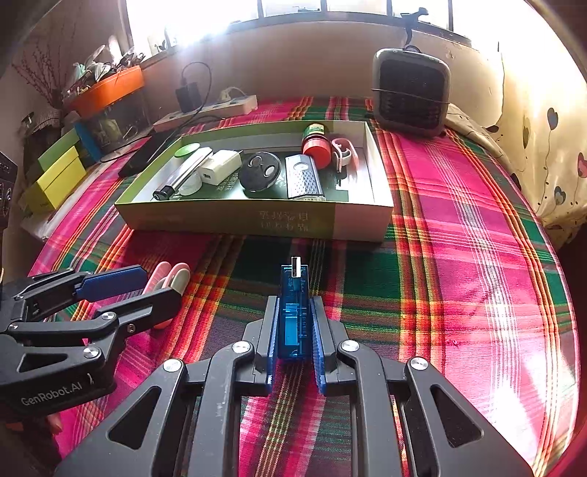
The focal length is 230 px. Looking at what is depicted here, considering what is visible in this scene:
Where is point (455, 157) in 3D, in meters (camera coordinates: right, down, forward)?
(0.229, -0.124, 0.237)

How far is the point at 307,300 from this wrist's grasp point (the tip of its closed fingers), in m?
0.02

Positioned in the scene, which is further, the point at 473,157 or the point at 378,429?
the point at 473,157

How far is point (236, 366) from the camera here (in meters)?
0.07

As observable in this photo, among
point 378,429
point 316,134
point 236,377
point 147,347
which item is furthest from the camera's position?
point 316,134

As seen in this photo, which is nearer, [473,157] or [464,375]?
[464,375]

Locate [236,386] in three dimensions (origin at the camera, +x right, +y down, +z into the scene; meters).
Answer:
(-0.019, 0.047, 0.063)

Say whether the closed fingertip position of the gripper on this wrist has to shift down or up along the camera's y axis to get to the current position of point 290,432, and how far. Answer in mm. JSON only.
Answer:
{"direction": "down", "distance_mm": 58}

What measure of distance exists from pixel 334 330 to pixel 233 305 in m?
0.07

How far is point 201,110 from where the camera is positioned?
39.5cm

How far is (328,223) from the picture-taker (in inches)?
5.89

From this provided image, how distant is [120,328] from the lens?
0.08 meters

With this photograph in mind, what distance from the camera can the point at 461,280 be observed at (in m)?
0.13

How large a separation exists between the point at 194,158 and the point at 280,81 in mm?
363

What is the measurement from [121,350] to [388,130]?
0.38 m

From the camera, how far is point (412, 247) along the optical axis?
150mm

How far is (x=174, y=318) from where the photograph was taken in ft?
0.44

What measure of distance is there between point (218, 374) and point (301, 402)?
5.8cm

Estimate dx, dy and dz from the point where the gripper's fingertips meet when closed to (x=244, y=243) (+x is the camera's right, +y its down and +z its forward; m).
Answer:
(-0.037, -0.039, 0.040)

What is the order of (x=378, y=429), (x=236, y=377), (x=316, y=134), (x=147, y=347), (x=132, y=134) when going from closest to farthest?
(x=378, y=429) → (x=236, y=377) → (x=147, y=347) → (x=316, y=134) → (x=132, y=134)

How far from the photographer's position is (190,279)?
0.15 m

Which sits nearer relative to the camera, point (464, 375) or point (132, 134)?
point (464, 375)

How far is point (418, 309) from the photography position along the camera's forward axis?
12.0cm

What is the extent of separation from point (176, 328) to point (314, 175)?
0.15 metres

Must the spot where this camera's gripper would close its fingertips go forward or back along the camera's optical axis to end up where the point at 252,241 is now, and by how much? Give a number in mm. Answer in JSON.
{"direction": "forward", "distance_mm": 39}

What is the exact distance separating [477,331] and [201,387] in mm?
156

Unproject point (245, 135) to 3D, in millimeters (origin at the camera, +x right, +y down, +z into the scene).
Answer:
(-57, -135, 248)
